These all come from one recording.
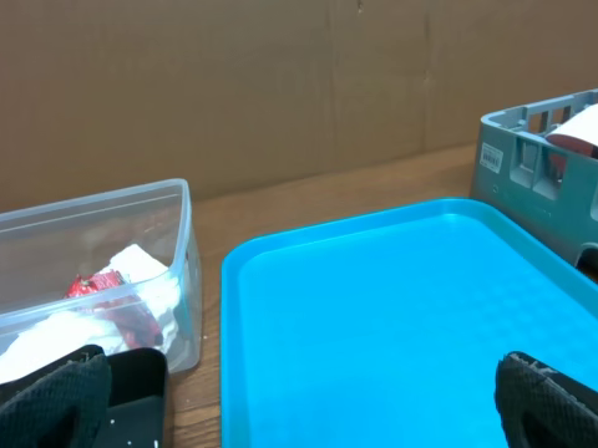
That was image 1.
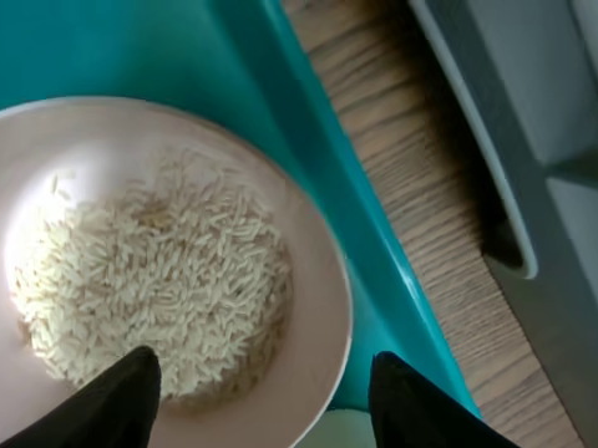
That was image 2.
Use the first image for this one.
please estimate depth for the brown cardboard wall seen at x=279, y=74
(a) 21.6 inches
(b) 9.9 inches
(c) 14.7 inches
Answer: a
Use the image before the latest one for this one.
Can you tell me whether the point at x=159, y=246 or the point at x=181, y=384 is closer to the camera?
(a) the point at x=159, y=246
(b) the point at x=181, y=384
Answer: b
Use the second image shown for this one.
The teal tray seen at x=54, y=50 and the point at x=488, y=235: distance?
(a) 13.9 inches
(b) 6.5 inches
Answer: b
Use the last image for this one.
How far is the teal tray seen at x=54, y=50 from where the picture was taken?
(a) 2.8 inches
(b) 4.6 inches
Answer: b
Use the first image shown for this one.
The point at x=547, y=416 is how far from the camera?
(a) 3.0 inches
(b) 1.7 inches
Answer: a
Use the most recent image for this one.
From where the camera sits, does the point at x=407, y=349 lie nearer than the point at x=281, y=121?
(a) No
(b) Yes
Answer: a
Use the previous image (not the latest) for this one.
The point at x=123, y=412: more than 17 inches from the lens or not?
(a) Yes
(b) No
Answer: b
